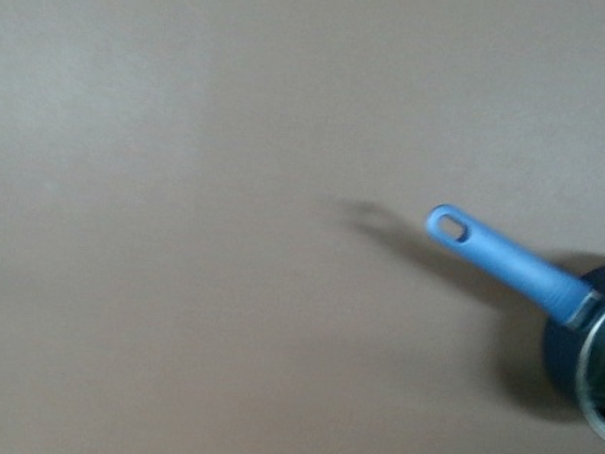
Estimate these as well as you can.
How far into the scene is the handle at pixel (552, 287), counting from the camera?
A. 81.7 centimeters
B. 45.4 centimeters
B
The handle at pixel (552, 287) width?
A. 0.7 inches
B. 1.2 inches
B
